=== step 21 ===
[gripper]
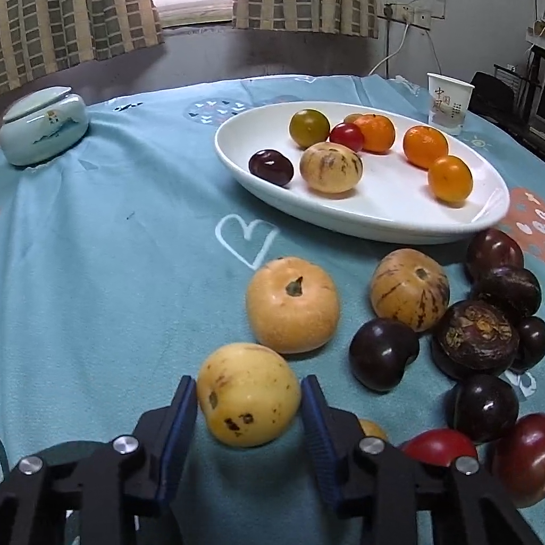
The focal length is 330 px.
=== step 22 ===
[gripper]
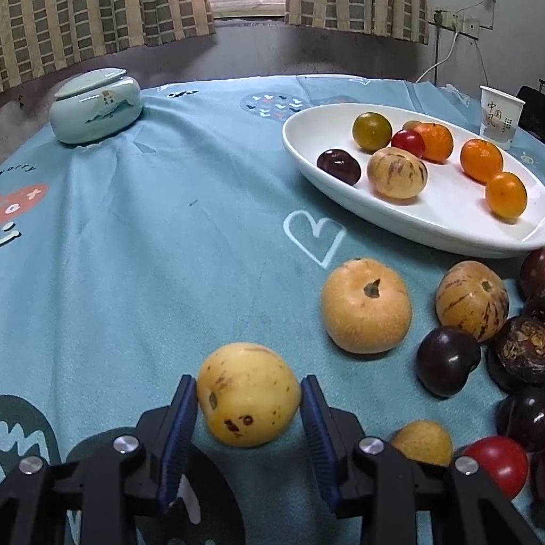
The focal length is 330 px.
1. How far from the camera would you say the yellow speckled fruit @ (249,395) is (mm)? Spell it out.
One hundred three millimetres
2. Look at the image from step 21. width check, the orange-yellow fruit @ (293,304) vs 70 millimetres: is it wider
Nope
